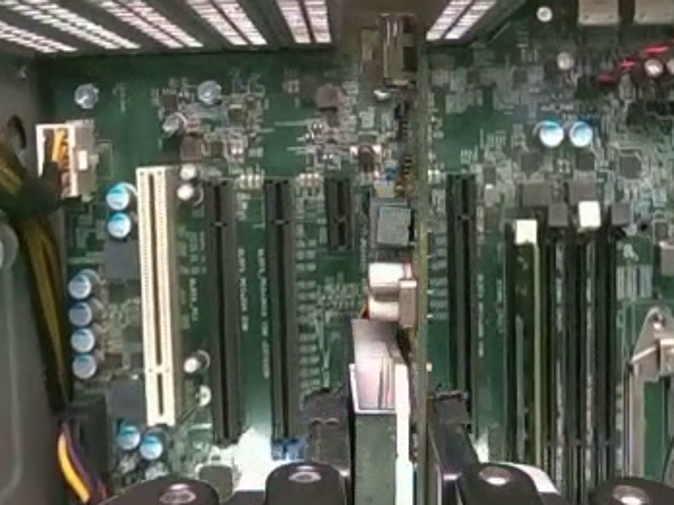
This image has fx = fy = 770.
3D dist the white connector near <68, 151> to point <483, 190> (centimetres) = 13.6
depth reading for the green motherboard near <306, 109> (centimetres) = 25.7
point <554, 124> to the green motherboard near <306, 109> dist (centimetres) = 8.3
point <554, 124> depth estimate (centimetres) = 24.8
